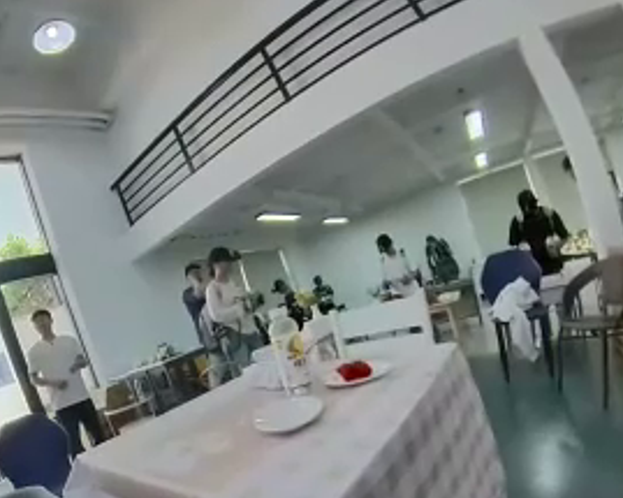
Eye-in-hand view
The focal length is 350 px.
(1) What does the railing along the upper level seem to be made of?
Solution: The railing seems to be made of dark metal.
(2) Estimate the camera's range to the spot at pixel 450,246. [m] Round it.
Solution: ~5.2 meters
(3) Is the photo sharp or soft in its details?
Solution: The photo is soft and somewhat blurry, especially on the people in the background.
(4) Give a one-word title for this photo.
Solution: Gathering
